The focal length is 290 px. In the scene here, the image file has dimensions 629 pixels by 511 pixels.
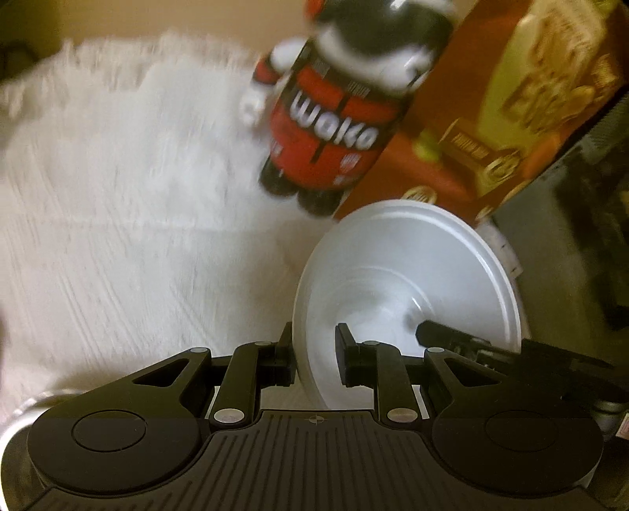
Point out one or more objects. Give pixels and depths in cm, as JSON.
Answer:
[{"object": "grey cabinet", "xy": [550, 220], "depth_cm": 29.1}, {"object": "white tablecloth", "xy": [117, 236], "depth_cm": 21.5}, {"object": "white bowl", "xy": [405, 275], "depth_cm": 19.1}]

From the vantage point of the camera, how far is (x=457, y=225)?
0.161 metres

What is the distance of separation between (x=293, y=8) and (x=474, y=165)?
211 mm

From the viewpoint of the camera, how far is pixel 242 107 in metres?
0.218

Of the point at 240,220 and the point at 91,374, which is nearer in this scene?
the point at 91,374

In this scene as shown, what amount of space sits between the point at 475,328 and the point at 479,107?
147mm

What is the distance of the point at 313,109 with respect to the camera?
0.184 metres

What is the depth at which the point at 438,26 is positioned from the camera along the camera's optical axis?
11.6 centimetres

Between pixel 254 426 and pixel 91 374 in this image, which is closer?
pixel 254 426

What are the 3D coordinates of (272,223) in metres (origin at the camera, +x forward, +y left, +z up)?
(0.278, 0.041, 0.033)

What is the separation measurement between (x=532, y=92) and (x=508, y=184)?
115 mm

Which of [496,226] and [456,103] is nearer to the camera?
[456,103]

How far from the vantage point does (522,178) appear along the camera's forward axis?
0.241 m

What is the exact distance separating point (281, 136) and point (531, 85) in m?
0.189

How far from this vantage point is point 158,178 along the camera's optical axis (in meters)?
0.239

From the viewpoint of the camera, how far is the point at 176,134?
0.783ft

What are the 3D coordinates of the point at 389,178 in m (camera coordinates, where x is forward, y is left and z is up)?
(0.237, -0.063, 0.067)

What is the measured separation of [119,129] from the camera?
21.2cm
